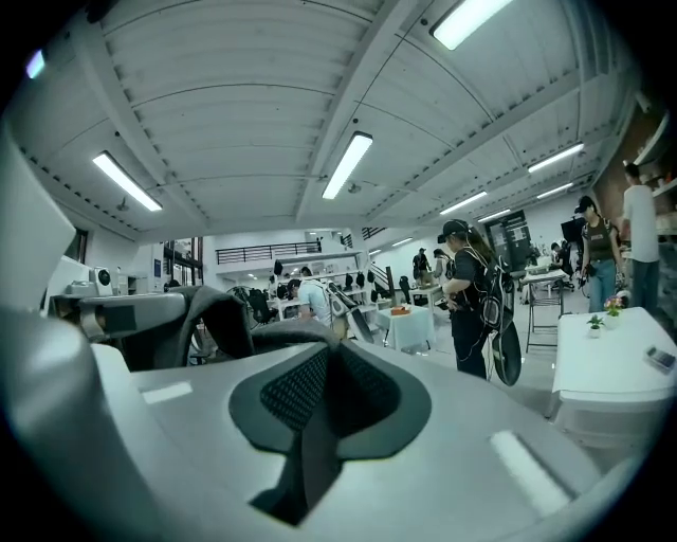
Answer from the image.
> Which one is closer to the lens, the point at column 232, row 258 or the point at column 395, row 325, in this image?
the point at column 395, row 325
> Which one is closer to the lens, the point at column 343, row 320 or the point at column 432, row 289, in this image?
the point at column 343, row 320
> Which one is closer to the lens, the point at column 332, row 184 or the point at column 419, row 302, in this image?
the point at column 332, row 184
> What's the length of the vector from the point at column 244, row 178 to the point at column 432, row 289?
about 4.64 metres
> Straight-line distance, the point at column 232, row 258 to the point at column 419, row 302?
about 5.45 metres
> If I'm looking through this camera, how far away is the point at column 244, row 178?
about 2.16 metres
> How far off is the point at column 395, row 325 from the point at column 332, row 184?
about 2.26 metres
